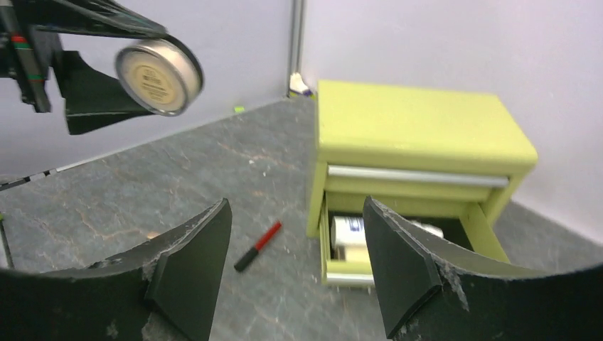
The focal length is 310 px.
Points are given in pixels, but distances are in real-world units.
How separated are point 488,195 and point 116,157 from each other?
65.2 centimetres

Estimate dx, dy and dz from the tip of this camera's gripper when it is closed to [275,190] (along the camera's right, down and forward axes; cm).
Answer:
(-4.2, 1.8, 40.6)

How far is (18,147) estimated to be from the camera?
56.2 cm

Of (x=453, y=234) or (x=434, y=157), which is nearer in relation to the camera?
(x=434, y=157)

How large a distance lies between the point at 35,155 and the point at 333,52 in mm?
697

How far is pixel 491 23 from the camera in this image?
53.7 cm

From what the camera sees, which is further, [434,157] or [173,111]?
[434,157]

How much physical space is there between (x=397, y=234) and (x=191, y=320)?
0.070 metres

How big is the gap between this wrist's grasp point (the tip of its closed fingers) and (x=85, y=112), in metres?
0.207

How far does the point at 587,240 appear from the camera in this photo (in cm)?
51.7

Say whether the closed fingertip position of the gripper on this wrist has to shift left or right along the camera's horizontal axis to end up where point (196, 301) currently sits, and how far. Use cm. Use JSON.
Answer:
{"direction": "left", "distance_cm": 3.2}

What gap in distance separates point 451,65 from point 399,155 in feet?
1.156

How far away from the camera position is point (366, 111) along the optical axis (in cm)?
40.9

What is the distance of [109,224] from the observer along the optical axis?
0.464 m

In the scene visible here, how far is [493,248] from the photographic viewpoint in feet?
1.358

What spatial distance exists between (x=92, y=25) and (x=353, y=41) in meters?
0.651

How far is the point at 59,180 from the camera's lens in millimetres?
533

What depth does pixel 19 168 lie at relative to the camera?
1.905 ft

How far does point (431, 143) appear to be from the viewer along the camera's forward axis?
37.6 cm

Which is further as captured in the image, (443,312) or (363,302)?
(363,302)

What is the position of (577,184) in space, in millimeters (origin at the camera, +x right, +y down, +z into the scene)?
(483, 22, 531)

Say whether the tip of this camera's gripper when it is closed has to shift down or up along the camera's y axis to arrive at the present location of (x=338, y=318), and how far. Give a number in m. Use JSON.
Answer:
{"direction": "down", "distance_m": 0.164}

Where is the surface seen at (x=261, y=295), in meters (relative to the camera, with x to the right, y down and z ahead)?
(-0.049, 0.158, 0.392)

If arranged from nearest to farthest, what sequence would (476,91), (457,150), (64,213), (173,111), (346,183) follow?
(173,111), (457,150), (346,183), (64,213), (476,91)

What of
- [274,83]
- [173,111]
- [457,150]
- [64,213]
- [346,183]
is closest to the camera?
[173,111]

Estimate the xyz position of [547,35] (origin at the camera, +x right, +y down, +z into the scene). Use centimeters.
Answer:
(39.9, -21.9, 49.0)

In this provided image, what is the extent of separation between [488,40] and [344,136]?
0.390 metres
